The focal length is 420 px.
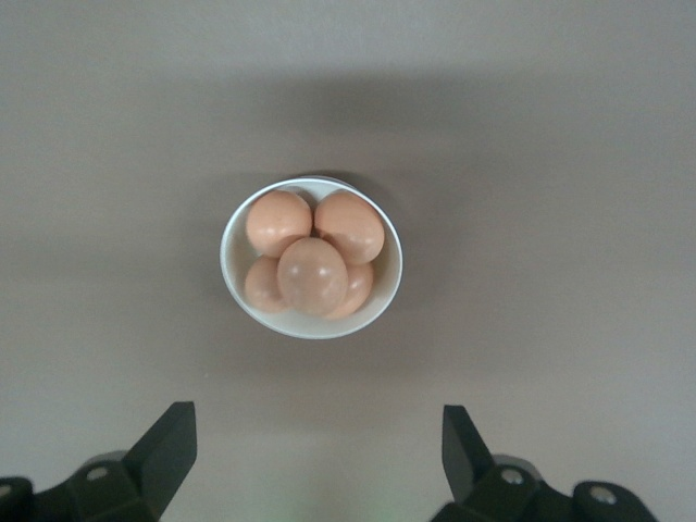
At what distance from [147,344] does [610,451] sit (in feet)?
1.533

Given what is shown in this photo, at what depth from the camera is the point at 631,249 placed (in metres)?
0.321

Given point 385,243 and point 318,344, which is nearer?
point 385,243

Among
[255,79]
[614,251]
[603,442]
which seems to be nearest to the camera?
[255,79]

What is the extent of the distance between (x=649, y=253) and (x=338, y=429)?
0.312 metres

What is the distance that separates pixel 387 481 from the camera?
454mm

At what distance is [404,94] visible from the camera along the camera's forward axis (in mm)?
270

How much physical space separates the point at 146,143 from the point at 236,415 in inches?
10.32

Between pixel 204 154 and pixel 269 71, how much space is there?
0.236ft

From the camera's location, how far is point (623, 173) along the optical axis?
294mm

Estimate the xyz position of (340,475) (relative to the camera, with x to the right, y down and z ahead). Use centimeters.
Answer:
(-1.1, 22.9, 44.9)

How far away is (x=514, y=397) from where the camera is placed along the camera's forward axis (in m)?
0.395

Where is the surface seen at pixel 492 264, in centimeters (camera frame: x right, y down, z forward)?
(11.0, 0.2, 32.8)

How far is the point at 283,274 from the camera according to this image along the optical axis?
257mm

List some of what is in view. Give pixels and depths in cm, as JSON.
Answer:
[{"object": "top egg", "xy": [312, 275], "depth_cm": 25.3}]

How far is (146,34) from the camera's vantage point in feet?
0.834

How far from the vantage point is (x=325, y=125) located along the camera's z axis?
0.279 meters

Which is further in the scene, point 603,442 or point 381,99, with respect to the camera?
point 603,442
